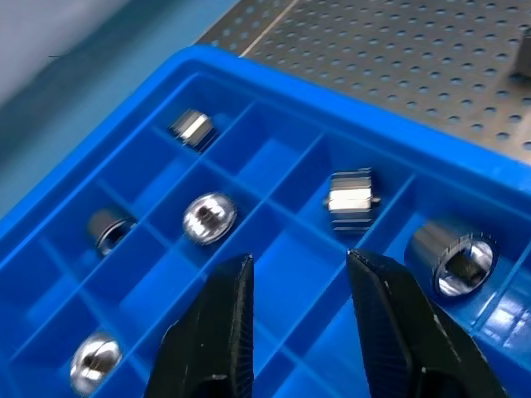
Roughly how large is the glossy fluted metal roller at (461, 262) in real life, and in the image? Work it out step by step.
Real span ≈ 3.7 cm
Edges: (412, 238), (488, 276)
Apparent span = √((488 − 412)² + (276 − 238)²) = 85 px
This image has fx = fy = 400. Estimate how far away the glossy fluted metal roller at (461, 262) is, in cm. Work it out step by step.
Depth = focal length × real span ÷ apparent span = 400 × 3.7 ÷ 85 = 17.4 cm
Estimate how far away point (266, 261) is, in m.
0.23
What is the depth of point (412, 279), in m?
0.08
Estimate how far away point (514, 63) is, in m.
0.26
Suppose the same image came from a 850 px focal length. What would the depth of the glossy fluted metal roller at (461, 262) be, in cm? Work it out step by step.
Depth = focal length × real span ÷ apparent span = 850 × 3.7 ÷ 85 = 37.0 cm
